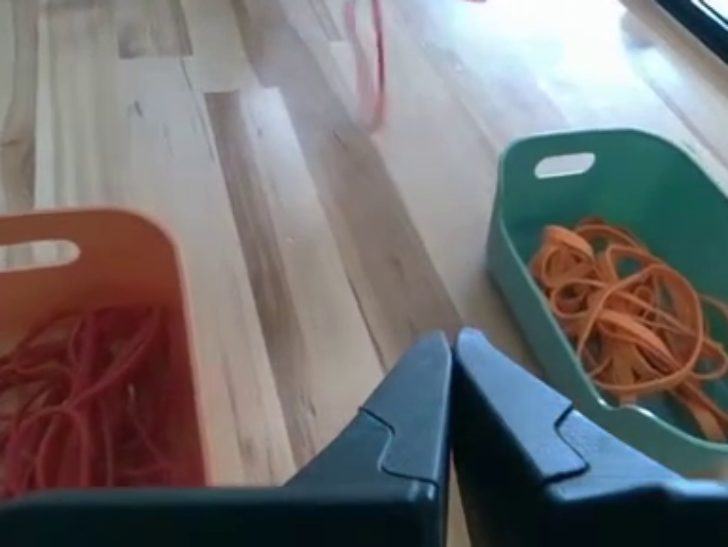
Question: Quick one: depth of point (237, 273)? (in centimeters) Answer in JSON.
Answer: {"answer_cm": 28}

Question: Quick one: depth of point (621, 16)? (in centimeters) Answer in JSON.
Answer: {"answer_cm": 50}

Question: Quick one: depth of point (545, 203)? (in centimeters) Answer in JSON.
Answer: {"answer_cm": 30}

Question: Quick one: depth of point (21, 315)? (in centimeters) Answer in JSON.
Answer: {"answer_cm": 23}

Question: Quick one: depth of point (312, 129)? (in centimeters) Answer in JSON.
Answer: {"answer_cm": 35}

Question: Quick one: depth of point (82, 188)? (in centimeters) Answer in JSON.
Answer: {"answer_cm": 30}

